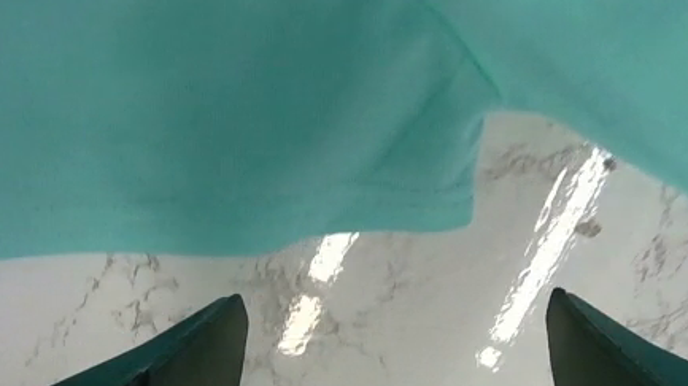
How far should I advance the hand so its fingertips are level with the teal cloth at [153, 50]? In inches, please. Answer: Around 2.5 inches to go.
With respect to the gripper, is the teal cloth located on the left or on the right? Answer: Pretty sure it's left.
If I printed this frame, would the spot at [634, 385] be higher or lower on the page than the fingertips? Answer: In the frame, the spot at [634, 385] appears lower than the fingertips.
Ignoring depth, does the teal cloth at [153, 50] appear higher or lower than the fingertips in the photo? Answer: In the photo, the teal cloth at [153, 50] appears higher than the fingertips.
